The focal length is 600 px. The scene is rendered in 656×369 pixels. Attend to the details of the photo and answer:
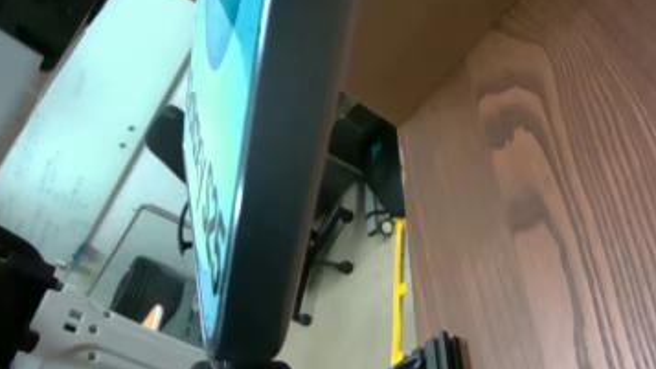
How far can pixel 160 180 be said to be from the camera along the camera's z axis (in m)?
3.042

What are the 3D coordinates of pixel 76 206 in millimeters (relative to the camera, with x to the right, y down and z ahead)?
(-1366, 121, 3084)

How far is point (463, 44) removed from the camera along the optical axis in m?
0.800

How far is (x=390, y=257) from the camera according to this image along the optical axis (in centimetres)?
232.6

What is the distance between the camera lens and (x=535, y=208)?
0.567 meters

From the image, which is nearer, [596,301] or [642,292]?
[642,292]

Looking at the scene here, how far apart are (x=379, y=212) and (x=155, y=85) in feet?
3.867

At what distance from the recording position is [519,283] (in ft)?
1.780

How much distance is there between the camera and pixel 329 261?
108.68 inches

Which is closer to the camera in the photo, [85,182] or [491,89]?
[491,89]

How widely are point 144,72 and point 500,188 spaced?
233.9 centimetres

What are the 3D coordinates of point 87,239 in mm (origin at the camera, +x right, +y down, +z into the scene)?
(-1360, 313, 3222)

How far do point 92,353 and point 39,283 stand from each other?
0.057 meters

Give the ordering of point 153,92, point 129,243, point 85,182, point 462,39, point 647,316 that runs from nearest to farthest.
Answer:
point 647,316 → point 462,39 → point 153,92 → point 85,182 → point 129,243

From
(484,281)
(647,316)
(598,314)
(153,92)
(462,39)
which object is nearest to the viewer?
(647,316)

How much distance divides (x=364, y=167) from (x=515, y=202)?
2061mm

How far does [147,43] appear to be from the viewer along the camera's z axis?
2.587 m

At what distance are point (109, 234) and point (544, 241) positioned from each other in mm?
3057

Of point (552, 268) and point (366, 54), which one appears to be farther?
point (366, 54)

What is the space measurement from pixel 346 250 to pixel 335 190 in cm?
31.3

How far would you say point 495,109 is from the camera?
69.5 centimetres

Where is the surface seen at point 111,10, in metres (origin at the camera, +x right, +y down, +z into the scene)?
(-0.948, -0.765, 2.486)

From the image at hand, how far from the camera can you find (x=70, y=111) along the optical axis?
2.750m
